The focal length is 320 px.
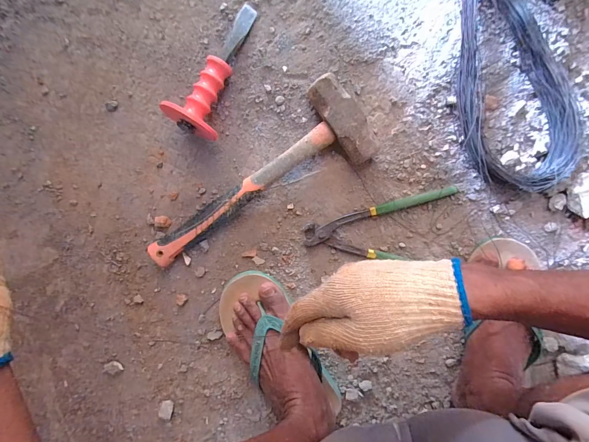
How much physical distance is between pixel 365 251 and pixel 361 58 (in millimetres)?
264

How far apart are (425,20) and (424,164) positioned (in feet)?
0.611

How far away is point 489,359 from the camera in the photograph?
0.429 meters

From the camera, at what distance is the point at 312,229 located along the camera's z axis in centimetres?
46.4

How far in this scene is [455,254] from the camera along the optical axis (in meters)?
0.473

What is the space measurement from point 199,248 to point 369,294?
28.9 centimetres

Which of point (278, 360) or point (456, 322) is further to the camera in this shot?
point (278, 360)

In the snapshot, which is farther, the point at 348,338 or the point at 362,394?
the point at 362,394

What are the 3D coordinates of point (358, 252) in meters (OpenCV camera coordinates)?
(0.092, 0.046, 0.467)

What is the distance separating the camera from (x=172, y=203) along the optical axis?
18.38 inches

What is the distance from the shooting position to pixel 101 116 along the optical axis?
449mm

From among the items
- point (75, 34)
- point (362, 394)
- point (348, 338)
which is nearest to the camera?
point (348, 338)

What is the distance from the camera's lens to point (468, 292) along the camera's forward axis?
0.799 feet

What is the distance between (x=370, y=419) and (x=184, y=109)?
53.3 cm

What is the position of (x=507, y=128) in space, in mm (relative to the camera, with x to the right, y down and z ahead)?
(290, -126, 439)

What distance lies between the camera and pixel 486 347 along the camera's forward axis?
0.435 metres

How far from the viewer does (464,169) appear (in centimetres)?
45.3

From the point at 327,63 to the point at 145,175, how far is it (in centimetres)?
29.7

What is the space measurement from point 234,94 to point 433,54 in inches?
10.71

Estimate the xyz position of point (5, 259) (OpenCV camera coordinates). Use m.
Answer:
(-0.423, 0.056, 0.473)

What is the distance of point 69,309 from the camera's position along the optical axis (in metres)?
0.491

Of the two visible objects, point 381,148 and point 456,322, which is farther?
point 381,148

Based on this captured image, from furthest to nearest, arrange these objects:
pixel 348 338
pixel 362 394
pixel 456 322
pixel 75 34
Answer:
pixel 362 394 > pixel 75 34 > pixel 348 338 > pixel 456 322
